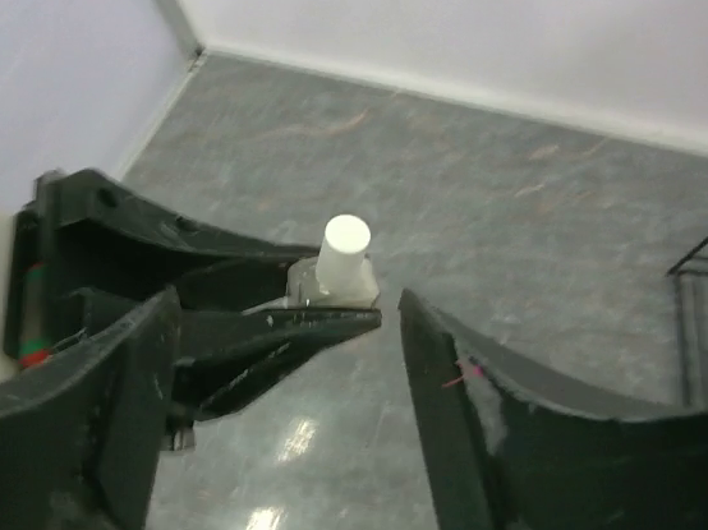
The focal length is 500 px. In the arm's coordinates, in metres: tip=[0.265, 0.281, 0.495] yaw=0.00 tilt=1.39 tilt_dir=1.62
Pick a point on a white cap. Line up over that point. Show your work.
White cap: pixel (345, 243)
Where the gripper would land: (405, 455)
Gap right in the image: about 0.015 m (measured parallel to the ground, though from here the point appears left of the landing spot)
Gap up in the image: about 0.025 m
Image right, in the arm's axes = (cos(yaw), sin(yaw)) = (cos(0.00), sin(0.00)) = (1.000, 0.000)
Image up, in the arm's axes = (-sin(yaw), cos(yaw)) = (0.000, 1.000)
Move = gap right * image right + gap up * image up = 0.015 * (1.000, 0.000) + 0.025 * (0.000, 1.000) = (0.015, 0.025) m
Goal = tip + move = (0.265, 0.281) + (0.015, 0.025) = (0.280, 0.306) m
Distance to move = sqrt(0.015^2 + 0.025^2) = 0.029 m
Already lined up (within 0.02 m)? 0.029 >= 0.02, so no
